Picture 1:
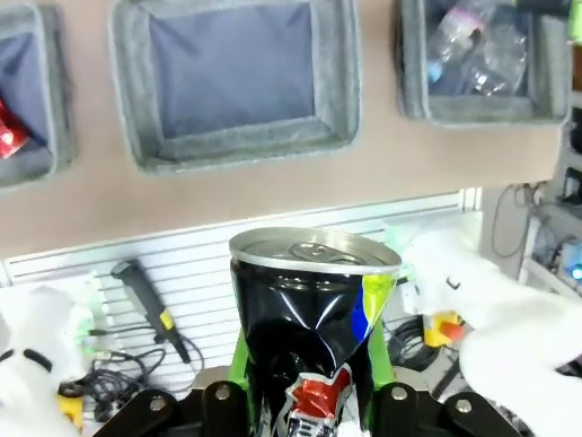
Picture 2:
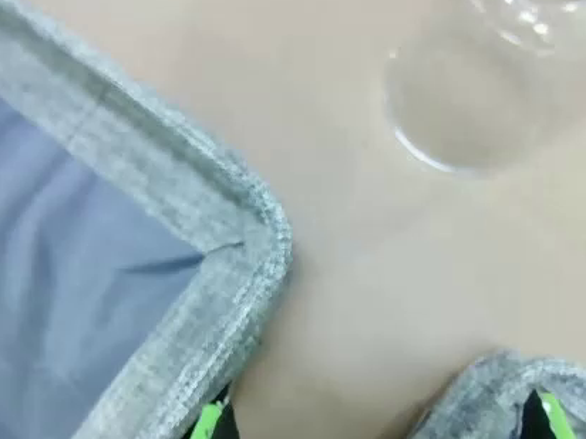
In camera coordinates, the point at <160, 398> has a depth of 22 cm.
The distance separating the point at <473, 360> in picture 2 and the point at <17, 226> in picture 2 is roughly 24 cm.
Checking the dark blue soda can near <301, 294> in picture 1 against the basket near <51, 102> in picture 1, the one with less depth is the dark blue soda can.
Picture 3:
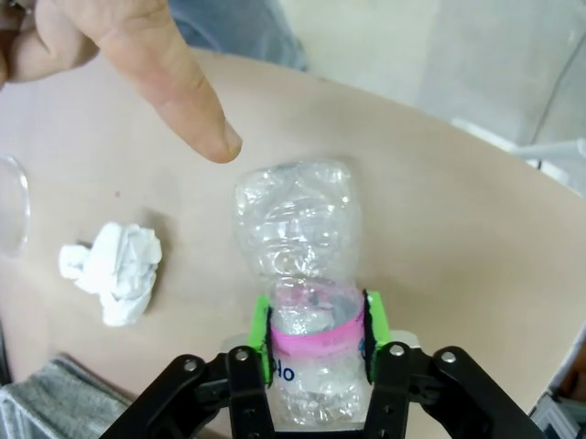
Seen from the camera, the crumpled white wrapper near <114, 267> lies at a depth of 15 cm.
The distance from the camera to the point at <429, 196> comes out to 15 cm.
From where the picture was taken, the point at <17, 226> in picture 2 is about 25 cm away.
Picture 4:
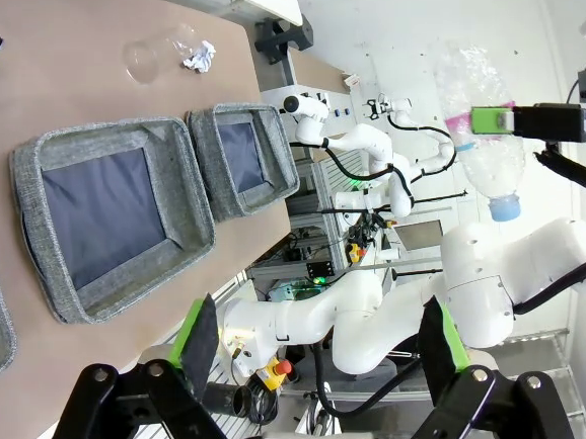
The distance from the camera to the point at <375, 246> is 219 cm.
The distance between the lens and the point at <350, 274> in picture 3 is 13 cm.
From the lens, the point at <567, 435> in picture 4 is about 6 cm away.
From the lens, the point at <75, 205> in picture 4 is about 43 cm away.
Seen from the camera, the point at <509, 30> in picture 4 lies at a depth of 207 cm.
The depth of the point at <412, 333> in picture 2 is 25 cm.
